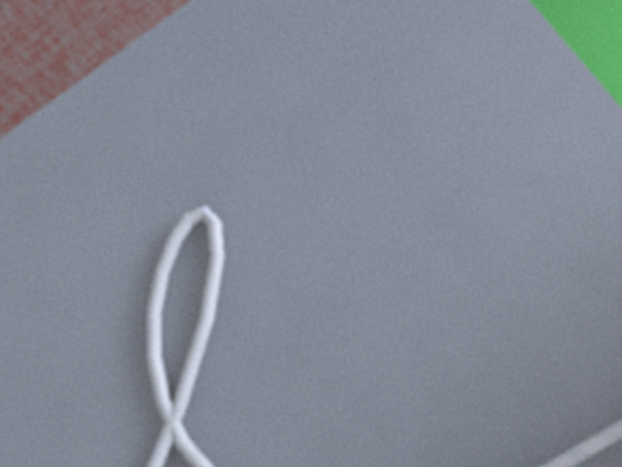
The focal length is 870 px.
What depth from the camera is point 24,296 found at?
1.181 feet

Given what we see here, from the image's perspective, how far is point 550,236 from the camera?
322 millimetres

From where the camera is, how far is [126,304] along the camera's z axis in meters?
0.350

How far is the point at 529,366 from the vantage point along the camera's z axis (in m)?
0.314

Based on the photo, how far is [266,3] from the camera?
36.7 centimetres

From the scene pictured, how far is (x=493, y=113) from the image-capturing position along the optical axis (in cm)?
33.7

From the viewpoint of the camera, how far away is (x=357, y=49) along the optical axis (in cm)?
35.4

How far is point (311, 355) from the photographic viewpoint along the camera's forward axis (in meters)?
0.331
